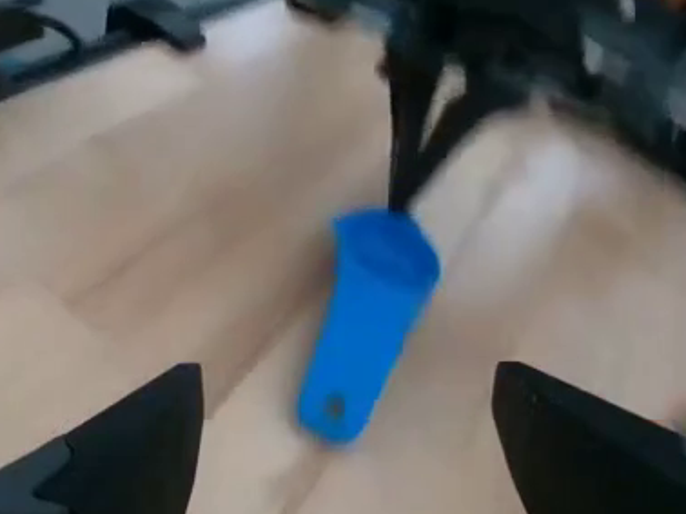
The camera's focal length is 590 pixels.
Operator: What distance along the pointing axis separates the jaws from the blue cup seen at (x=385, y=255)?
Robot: about 17.3 centimeters
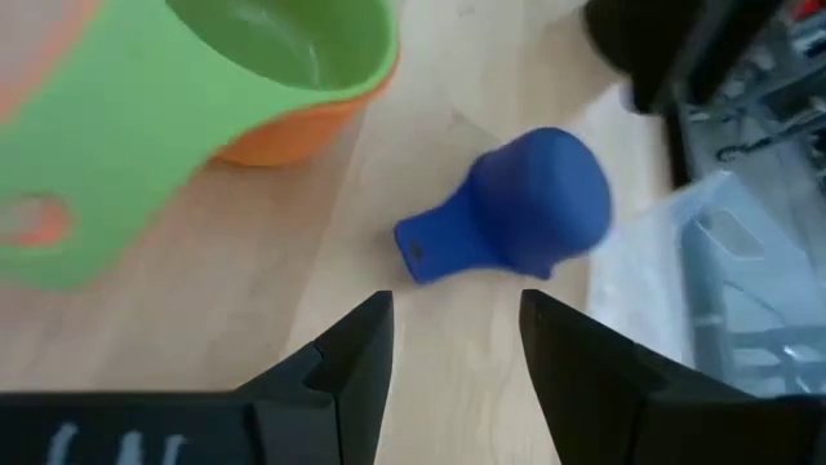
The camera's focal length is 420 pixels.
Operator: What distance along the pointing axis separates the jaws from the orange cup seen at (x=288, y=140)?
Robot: about 4.4 centimeters
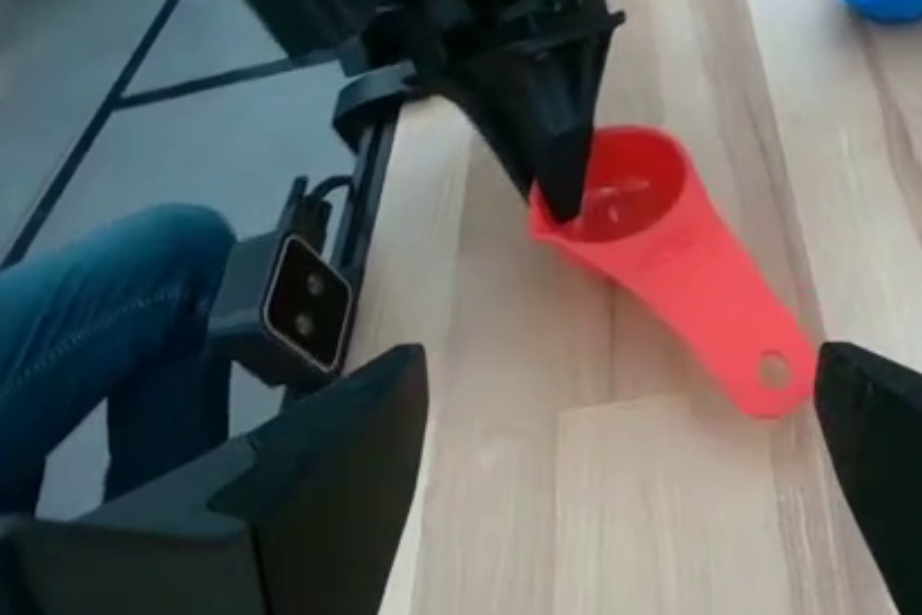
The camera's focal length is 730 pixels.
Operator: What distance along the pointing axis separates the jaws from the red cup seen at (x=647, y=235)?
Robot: about 13.1 centimeters
